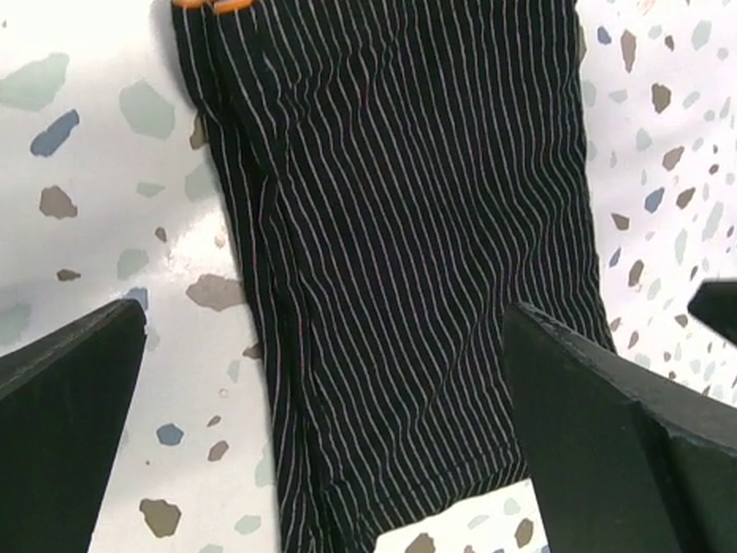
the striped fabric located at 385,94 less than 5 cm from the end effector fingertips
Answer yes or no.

No.

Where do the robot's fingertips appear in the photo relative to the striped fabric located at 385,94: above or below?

Below.

